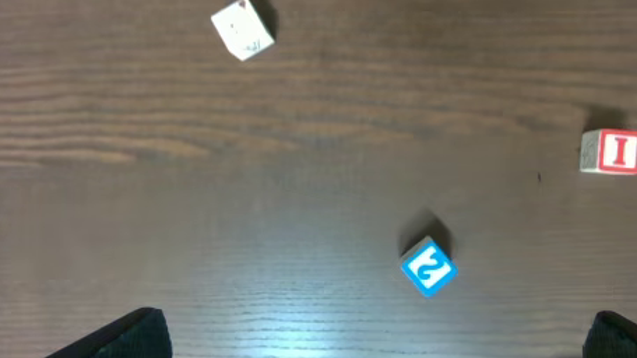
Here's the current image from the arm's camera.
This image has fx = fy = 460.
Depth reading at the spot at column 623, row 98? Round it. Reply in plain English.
Seen from the camera, the spot at column 623, row 98 lies at a depth of 32 cm.

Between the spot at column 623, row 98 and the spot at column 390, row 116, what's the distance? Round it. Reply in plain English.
The estimated distance from the spot at column 390, row 116 to the spot at column 623, row 98 is 18 cm.

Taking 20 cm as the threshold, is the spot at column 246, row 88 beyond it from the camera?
yes

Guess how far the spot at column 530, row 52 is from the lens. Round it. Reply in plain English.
The camera is separated from the spot at column 530, row 52 by 33 cm.

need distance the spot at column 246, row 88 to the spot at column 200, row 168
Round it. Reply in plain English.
The distance of the spot at column 246, row 88 from the spot at column 200, row 168 is about 7 cm.

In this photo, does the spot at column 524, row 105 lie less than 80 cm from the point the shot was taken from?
yes

